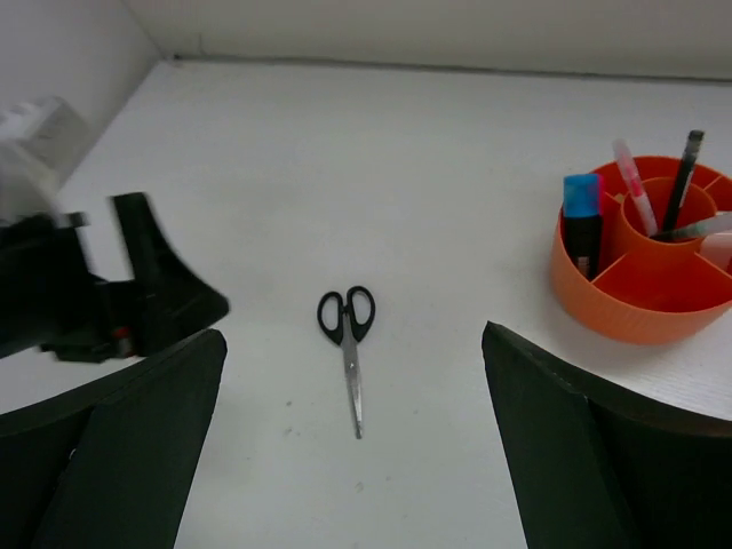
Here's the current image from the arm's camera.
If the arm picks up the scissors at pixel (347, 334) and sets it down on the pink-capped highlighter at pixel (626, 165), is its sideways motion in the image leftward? No
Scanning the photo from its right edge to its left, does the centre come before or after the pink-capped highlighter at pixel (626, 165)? After
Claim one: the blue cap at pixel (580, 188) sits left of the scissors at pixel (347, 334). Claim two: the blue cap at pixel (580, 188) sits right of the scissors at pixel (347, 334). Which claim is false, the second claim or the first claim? The first claim
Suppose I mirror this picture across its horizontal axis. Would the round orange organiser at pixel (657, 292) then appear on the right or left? Right
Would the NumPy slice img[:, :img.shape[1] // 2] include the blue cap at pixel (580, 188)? No
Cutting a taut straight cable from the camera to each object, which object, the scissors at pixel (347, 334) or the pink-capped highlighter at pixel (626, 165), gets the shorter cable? The pink-capped highlighter
